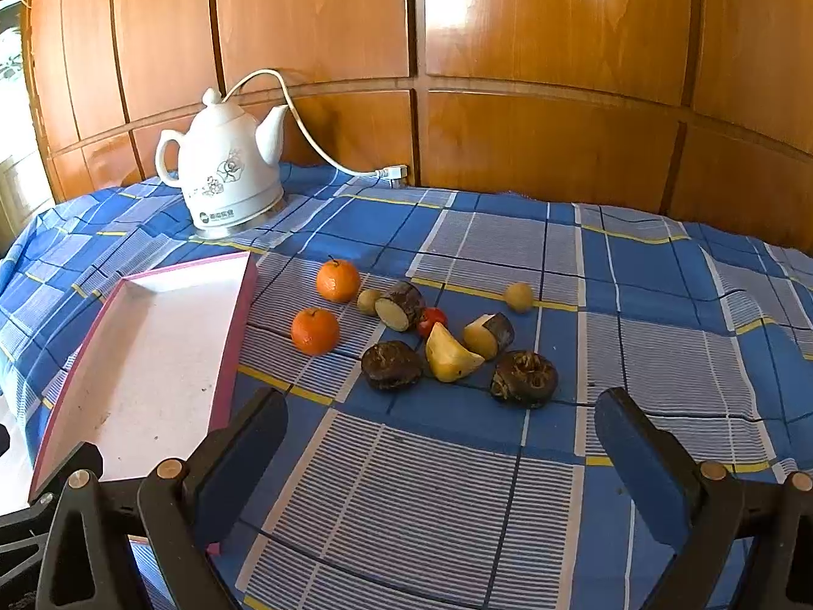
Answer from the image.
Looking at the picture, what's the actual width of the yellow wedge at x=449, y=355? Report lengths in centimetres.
I'd estimate 4 centimetres.
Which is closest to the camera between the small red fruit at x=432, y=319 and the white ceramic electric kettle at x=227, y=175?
The nearer one is the small red fruit.
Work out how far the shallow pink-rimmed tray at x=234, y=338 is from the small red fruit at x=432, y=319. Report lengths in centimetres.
It's about 17 centimetres.
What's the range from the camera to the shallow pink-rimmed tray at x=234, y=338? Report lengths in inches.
About 11 inches from the camera.
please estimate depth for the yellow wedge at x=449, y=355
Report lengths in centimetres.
I'd say 26 centimetres.
